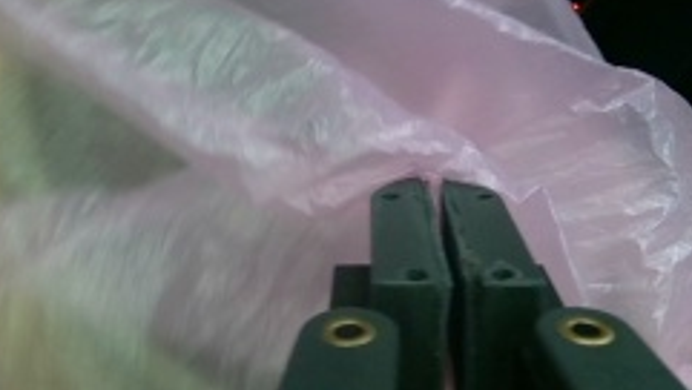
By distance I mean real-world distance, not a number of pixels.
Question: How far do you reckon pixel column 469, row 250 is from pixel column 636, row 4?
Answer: 1840 millimeters.

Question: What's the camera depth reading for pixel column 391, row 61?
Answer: 184 millimeters.

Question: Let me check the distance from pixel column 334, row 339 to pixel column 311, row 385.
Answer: 9 millimeters.

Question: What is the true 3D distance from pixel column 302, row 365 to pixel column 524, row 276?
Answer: 31 millimeters.

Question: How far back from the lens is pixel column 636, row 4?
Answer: 1664 millimeters.

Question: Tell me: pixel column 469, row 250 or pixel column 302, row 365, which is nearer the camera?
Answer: Pixel column 302, row 365.

